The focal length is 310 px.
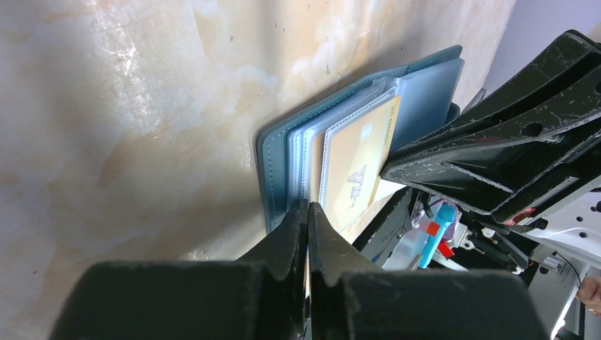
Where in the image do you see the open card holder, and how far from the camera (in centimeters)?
(283,152), 12.3 centimeters

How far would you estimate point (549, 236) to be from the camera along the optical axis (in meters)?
0.396

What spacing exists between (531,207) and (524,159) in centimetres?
3.1

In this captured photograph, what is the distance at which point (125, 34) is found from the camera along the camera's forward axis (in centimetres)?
6.5

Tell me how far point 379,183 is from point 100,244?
0.159 metres

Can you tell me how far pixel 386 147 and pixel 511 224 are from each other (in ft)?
0.324

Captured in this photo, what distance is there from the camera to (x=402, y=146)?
0.192 metres

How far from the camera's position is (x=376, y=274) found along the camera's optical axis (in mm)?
33

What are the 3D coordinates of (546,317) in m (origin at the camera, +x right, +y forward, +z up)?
(0.712, 0.896, -0.437)

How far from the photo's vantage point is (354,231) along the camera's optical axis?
270 millimetres

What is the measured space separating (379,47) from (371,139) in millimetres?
52

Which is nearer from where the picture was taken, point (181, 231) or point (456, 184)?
point (181, 231)

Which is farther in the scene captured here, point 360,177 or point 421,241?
point 421,241

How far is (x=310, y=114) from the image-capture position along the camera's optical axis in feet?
0.418

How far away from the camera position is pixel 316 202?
5.45 inches

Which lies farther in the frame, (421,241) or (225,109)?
(421,241)

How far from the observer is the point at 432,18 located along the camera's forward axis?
216 mm

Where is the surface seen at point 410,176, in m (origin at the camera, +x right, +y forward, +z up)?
(0.065, 0.189, -0.004)
